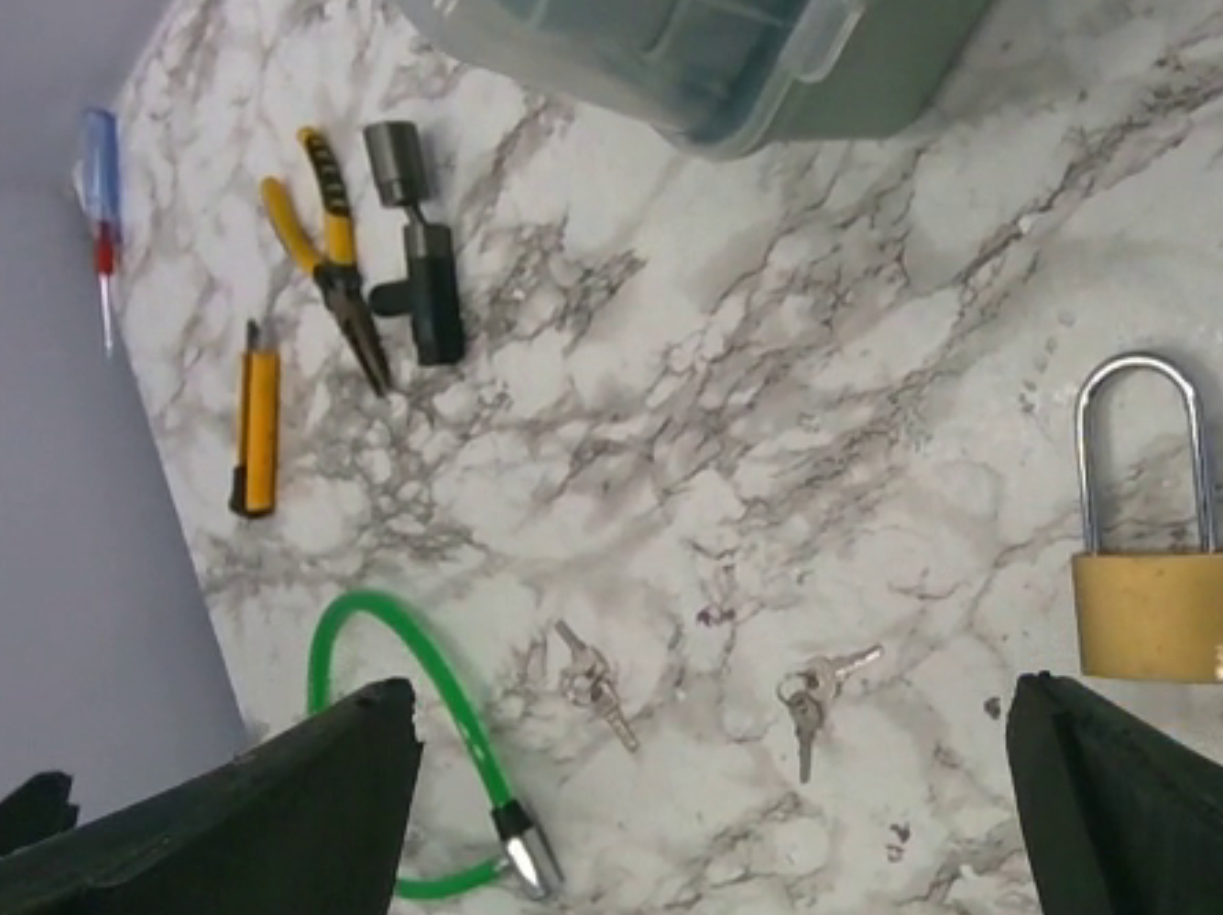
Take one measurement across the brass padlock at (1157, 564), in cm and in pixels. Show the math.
True size: about 11.2 cm
Edge pixels: (1147, 355), (1163, 678)
Size in pixels = sqrt((1163 - 1147)^2 + (678 - 355)^2) = 323 px
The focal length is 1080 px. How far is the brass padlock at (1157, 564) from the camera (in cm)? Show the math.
Depth = focal length * true size / size in pixels = 1080 * 11.2 / 323 = 37.4 cm
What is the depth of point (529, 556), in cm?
59.5
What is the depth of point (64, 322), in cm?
88.3
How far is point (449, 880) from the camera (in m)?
0.69
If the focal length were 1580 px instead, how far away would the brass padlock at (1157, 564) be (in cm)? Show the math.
Depth = focal length * true size / size in pixels = 1580 * 11.2 / 323 = 54.8 cm
